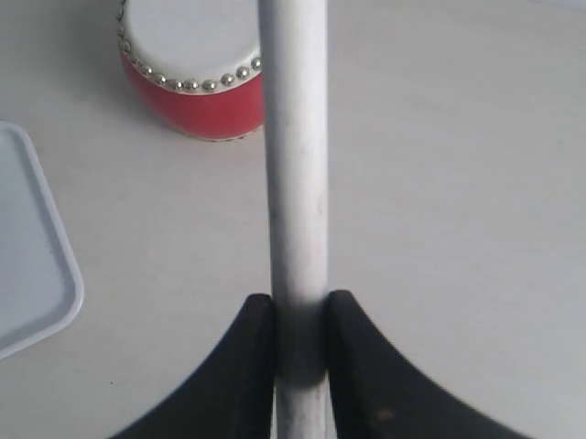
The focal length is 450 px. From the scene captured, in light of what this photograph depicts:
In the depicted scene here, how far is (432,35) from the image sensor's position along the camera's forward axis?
17.09 inches

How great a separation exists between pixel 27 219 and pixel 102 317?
108 mm

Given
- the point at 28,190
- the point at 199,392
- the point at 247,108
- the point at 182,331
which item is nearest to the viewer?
the point at 199,392

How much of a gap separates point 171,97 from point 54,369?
0.23 m

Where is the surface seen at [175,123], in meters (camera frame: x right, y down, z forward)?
(-0.092, -0.062, 0.359)

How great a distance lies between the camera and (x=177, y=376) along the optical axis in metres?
0.35

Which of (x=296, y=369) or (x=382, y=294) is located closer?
(x=296, y=369)

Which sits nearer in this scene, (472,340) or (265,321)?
(265,321)

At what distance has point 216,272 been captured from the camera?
37.6cm

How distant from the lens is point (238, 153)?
1.323 feet

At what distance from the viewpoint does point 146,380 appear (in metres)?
0.35

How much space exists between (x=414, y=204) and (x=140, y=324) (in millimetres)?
248

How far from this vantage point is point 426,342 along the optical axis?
36.0cm

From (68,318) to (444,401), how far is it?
14.03 inches

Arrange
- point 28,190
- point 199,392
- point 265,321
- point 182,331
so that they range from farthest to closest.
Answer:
point 28,190
point 182,331
point 265,321
point 199,392

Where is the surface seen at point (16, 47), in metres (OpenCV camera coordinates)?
(-0.261, -0.148, 0.434)

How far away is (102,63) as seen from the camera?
0.43 m

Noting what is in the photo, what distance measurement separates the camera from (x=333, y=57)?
0.43 meters

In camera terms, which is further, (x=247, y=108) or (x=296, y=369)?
(x=247, y=108)

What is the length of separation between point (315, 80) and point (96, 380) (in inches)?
13.77

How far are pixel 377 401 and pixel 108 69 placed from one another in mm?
430

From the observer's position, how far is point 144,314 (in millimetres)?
368

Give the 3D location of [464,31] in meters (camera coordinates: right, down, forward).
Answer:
(0.165, -0.163, 0.435)
